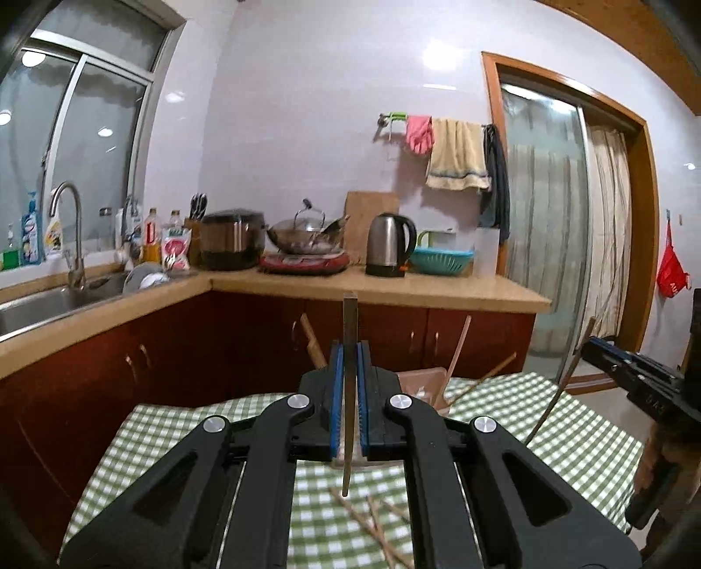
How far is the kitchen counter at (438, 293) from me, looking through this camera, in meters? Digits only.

0.748

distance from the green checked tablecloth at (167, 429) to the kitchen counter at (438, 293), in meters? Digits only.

0.753

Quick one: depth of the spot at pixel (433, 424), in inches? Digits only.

2.6

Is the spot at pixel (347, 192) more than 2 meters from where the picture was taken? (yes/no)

no

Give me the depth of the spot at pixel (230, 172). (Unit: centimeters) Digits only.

137.4

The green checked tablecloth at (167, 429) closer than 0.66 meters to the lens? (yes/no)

yes

